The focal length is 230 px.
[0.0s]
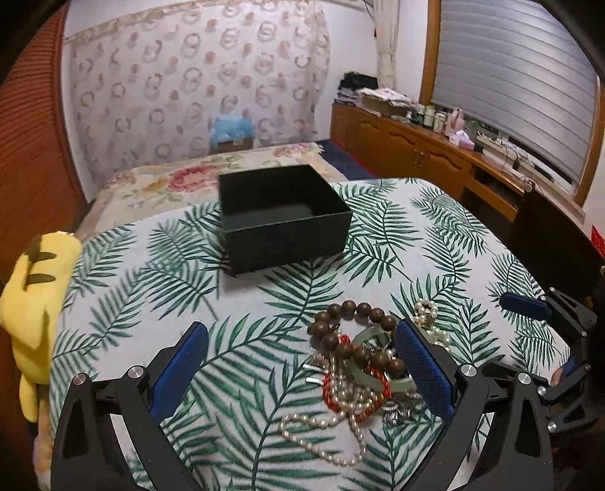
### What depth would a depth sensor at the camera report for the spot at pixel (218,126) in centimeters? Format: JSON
{"value_cm": 168}

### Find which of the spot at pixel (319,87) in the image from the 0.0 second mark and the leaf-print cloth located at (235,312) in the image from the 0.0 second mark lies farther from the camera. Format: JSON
{"value": "spot at pixel (319,87) in the image from the 0.0 second mark"}

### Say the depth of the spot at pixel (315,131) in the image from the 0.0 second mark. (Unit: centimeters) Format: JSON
{"value_cm": 202}

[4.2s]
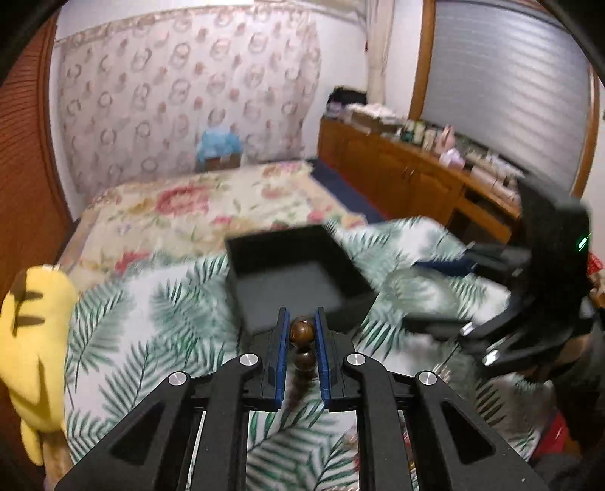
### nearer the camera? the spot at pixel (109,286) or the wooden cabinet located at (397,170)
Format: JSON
{"value": "spot at pixel (109,286)"}

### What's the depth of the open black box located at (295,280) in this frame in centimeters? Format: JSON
{"value_cm": 29}

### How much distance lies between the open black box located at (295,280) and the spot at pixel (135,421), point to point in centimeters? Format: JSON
{"value_cm": 25}

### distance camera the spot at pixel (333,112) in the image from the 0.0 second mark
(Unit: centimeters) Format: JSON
{"value_cm": 195}

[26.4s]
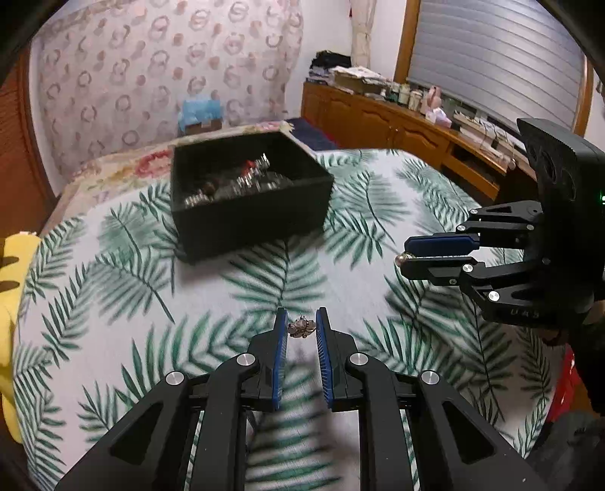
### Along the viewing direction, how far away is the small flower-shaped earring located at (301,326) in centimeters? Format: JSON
{"value_cm": 13}

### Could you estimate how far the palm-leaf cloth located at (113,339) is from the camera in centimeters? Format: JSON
{"value_cm": 12}

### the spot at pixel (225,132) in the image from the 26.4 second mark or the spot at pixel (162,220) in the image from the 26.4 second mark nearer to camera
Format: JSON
{"value": "spot at pixel (162,220) in the image from the 26.4 second mark"}

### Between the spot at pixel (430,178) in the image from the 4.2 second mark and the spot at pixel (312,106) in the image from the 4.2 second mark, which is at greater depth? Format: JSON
{"value": "spot at pixel (312,106) in the image from the 4.2 second mark"}

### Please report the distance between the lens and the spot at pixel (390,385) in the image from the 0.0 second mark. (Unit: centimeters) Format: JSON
{"value_cm": 13}

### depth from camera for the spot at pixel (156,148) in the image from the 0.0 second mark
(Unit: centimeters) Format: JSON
{"value_cm": 154}

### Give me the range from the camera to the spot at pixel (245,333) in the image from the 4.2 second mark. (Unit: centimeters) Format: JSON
{"value_cm": 23}

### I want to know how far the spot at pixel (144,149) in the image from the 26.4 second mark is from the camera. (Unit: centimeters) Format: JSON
{"value_cm": 96}

